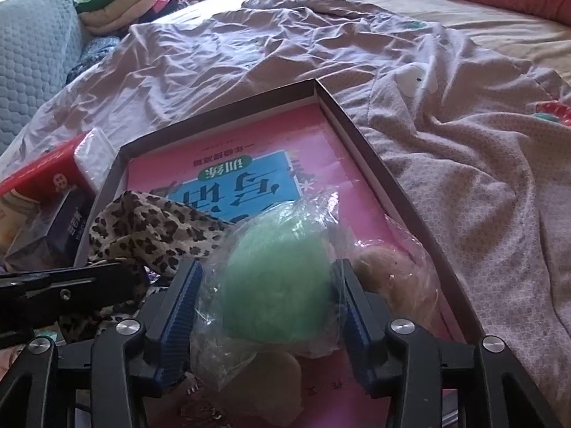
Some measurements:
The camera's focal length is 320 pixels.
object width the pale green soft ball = 4 centimetres
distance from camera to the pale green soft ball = 10 centimetres
